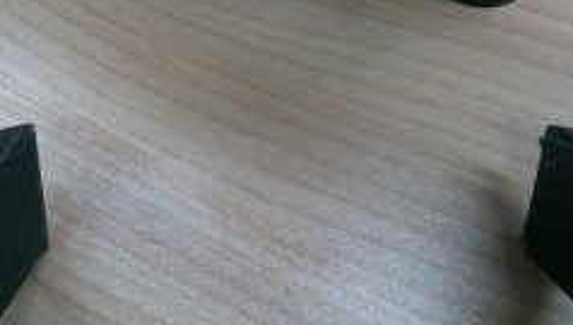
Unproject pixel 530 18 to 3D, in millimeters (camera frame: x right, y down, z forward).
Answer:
(57, -34, 126)

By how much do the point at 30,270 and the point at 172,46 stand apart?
0.056 metres

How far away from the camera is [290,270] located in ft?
0.328

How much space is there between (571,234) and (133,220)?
7.4 cm

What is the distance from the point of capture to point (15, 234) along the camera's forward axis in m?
0.074

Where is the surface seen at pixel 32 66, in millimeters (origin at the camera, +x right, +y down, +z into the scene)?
(-57, -21, 111)

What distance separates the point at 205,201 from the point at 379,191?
34 millimetres

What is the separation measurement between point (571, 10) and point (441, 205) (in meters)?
0.062

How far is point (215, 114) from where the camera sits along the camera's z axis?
110mm

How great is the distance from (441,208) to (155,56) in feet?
0.224

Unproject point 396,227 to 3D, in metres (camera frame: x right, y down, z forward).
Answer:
(0.021, 0.012, 0.105)

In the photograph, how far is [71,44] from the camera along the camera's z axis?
11.4 cm

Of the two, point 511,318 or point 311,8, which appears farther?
point 311,8

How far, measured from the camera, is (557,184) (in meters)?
0.084

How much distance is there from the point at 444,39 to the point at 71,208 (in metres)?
0.089

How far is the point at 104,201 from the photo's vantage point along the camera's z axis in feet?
0.334

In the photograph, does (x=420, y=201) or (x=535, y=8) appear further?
(x=535, y=8)

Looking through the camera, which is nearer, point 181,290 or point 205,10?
point 181,290

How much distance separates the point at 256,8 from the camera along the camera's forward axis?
0.121 m

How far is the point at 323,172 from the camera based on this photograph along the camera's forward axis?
0.353 feet

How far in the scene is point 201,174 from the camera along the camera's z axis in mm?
105
